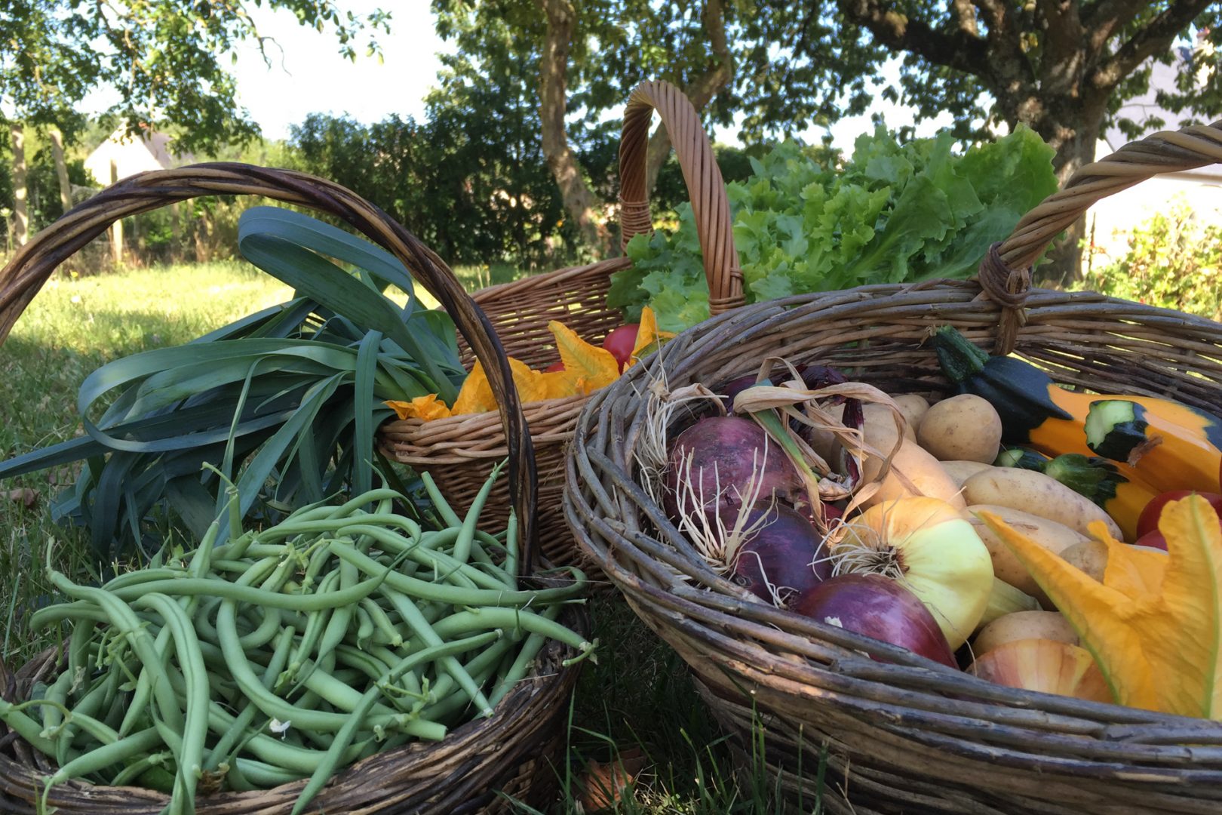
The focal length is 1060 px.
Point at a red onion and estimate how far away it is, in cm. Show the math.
Location: (876, 613)
Edge pixels: (804, 590), (950, 645)
Size in pixels = sqrt((950 - 804)**2 + (645 - 590)**2) = 156 px
True size ~ 7.0 cm
Distance = focal length * true size / size in pixels = 1060 * 7.0 / 156 = 47.6 cm
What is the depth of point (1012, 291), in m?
0.699
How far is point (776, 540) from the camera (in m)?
0.529
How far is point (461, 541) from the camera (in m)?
0.578
